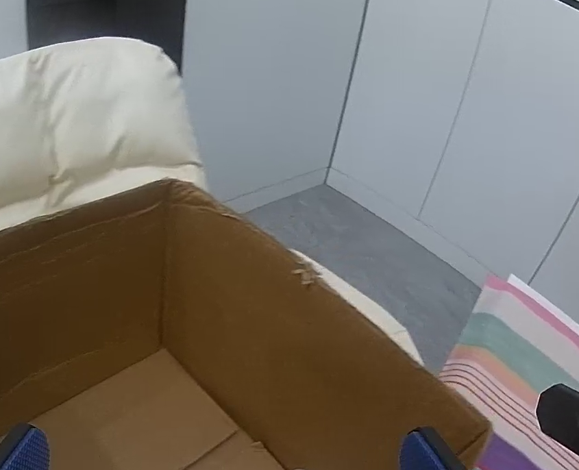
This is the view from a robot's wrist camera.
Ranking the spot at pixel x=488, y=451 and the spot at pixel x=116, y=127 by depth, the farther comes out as the spot at pixel x=116, y=127.
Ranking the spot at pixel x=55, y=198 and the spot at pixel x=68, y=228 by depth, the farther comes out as the spot at pixel x=55, y=198.
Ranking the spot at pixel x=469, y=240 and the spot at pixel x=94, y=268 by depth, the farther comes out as the spot at pixel x=469, y=240.
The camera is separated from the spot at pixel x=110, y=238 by 311 mm.
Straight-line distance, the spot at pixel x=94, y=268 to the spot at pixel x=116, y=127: 202 mm.
